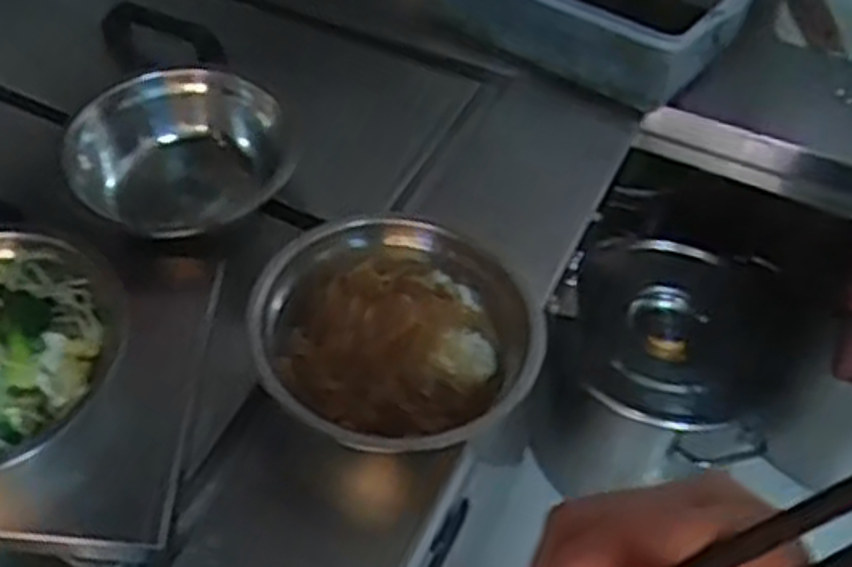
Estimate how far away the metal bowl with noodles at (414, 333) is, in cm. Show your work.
Edge pixels: (248, 333), (546, 333)
Physical size ~ 19.9 cm
Size in the image = 546 - 248 = 298 px
Focal length ~ 990 px
Distance from the camera = focal length * physical size / size in the image = 990 * 19.9 / 298 = 66.1 cm
